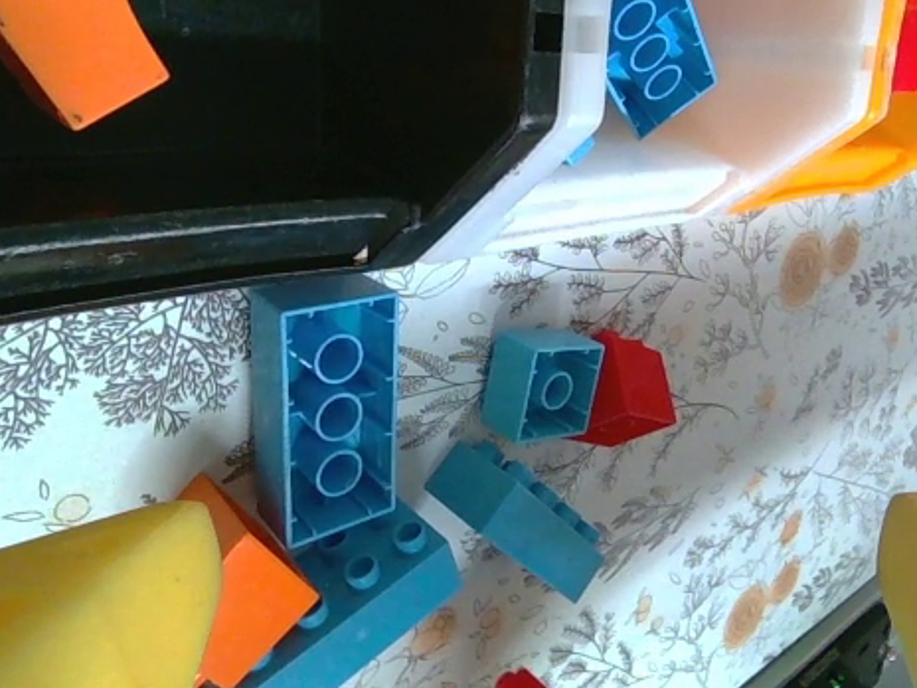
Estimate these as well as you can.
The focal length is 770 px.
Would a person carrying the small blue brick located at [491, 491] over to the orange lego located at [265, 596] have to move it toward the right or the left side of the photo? left
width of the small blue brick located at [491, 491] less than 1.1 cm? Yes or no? no
